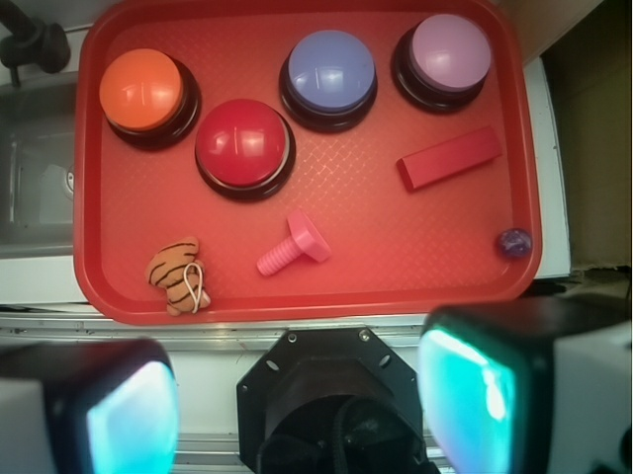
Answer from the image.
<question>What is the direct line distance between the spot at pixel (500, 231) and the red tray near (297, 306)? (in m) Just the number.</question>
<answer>0.20</answer>
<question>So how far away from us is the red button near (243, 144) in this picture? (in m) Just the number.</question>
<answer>0.26</answer>
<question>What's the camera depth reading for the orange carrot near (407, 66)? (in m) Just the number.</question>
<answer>Not in view.</answer>
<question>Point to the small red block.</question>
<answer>(449, 159)</answer>
